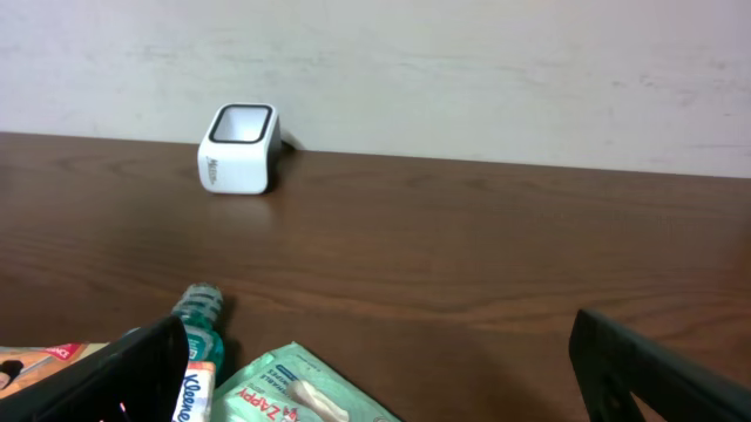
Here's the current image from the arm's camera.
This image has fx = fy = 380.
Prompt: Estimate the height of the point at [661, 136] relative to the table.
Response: It's 2.5 inches up.

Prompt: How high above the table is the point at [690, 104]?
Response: Its height is 4.3 inches.

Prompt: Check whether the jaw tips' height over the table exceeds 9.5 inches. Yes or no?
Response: No.

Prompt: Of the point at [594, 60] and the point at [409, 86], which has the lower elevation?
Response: It's the point at [409, 86].

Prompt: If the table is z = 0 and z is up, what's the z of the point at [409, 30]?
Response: Its height is 7.3 inches.

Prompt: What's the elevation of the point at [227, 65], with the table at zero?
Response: Its height is 5.1 inches.

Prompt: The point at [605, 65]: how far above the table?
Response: Its height is 6.0 inches.

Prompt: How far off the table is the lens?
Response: The camera is at 9.7 inches.

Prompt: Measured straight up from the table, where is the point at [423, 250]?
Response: It's 0.0 inches up.

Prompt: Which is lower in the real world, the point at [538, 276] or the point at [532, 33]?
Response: It's the point at [538, 276].

